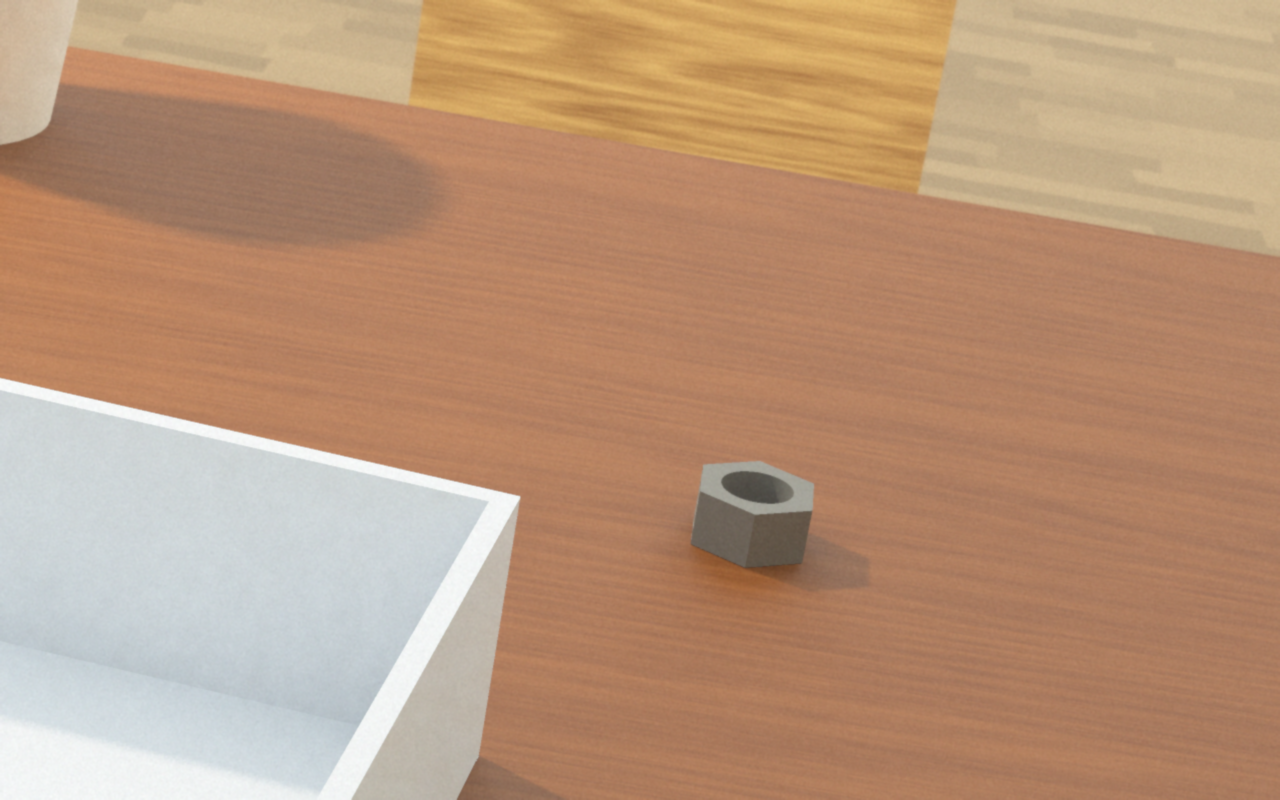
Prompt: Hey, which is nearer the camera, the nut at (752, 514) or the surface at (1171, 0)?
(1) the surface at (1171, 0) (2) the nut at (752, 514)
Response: (2)

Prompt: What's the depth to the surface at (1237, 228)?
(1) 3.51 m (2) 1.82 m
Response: (1)

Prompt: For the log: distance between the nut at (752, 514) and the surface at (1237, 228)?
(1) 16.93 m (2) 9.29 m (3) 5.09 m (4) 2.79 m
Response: (4)

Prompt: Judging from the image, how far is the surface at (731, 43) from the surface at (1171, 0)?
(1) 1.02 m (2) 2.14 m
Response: (2)

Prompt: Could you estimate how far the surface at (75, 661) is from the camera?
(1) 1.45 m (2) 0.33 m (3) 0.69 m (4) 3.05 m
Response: (3)

